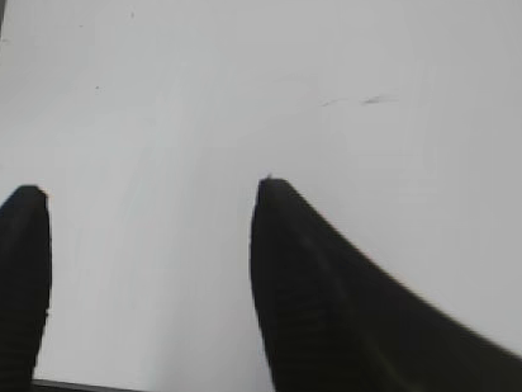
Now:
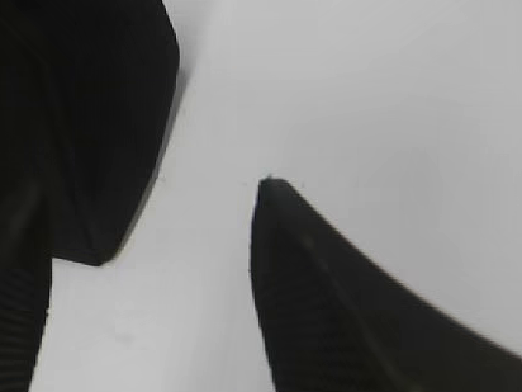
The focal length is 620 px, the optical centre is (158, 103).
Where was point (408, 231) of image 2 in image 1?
[225, 29]
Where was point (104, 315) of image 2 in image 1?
out of view
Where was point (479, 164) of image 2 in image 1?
out of view
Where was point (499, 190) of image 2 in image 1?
out of view
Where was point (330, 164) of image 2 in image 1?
out of view
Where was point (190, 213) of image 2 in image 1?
[36, 60]
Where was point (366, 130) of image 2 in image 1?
out of view
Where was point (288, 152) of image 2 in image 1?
out of view
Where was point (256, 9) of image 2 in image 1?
out of view
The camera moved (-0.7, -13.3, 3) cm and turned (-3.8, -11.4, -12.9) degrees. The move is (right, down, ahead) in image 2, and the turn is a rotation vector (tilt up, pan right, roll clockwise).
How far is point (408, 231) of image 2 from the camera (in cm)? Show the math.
Same point in image 1: (225, 29)
Lens distortion: small
Corrected for the turn = (225, 29) rotated by (3.8, 11.4, 12.9) degrees = (375, 15)
Parallax in y = 15 - 231 = -216 px
Pixels from centre = 15 - 103 = -88 px
Depth = (focal length × move down - pixels from centre × move ahead) / parallax = (620 × (-13.3) - (-88) × 3) / (-216) = (-8246 - (-264)) / (-216) = -7982 / (-216) = 37.0 cm
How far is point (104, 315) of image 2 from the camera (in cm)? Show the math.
Same point in image 1: out of view, so can't triangulate
Estimated depth ≈ 36.2 cm
